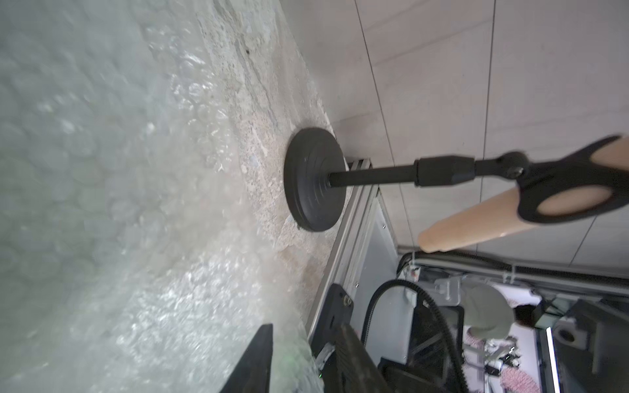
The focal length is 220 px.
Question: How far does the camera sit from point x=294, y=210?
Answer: 0.213 m.

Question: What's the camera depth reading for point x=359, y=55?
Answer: 0.264 m.

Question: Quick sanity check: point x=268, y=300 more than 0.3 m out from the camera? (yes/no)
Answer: No.

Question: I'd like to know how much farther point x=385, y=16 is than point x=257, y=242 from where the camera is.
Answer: 0.048 m.

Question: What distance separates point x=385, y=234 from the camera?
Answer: 0.451 m.

